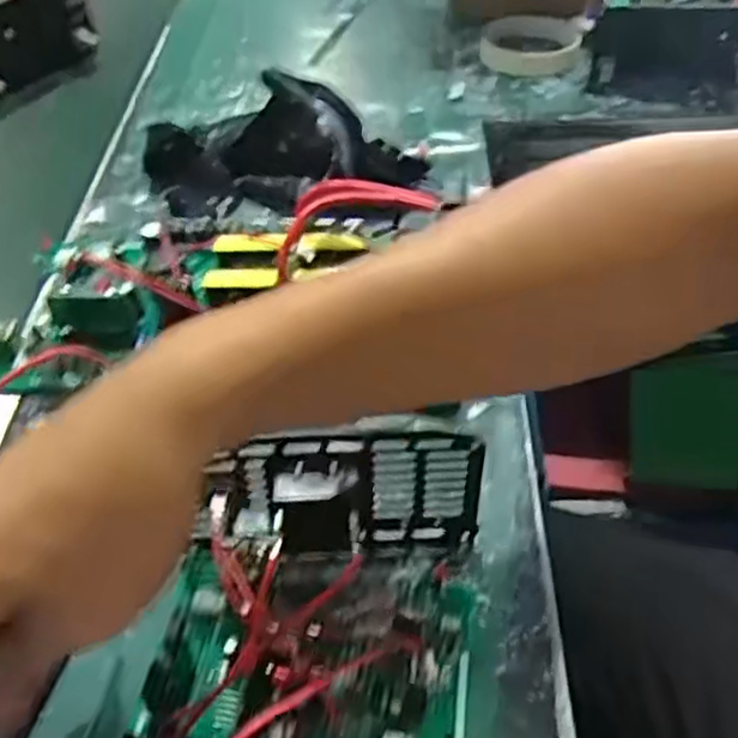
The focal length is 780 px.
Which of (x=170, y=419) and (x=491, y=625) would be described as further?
(x=491, y=625)

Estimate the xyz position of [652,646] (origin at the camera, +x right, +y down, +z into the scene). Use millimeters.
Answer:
(194, 190, 532)

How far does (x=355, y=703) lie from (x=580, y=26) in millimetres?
617

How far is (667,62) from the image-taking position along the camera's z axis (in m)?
0.64

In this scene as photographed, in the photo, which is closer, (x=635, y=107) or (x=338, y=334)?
(x=338, y=334)

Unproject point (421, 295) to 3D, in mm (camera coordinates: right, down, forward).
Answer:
(17, -24, 250)

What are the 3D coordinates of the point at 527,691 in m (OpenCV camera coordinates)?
(0.064, 0.130, 0.314)

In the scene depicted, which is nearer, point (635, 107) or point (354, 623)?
point (354, 623)

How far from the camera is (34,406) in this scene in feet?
1.37

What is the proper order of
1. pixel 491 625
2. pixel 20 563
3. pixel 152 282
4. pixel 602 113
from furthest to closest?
pixel 602 113 → pixel 152 282 → pixel 491 625 → pixel 20 563

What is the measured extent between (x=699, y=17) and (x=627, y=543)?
0.41 m

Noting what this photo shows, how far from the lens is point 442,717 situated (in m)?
0.30

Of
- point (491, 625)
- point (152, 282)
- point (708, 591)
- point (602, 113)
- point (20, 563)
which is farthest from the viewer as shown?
point (602, 113)

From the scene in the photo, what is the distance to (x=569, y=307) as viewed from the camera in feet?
0.89

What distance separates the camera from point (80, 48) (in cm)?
71.5

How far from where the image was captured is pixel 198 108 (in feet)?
2.05

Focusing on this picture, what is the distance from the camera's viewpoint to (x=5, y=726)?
23.8 centimetres

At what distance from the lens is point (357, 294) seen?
0.24 m

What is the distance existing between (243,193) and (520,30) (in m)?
0.33

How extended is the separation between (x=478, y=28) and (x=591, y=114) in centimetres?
15.9

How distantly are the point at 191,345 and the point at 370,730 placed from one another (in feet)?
0.55

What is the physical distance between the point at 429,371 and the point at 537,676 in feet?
0.46

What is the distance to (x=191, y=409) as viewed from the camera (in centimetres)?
22.1
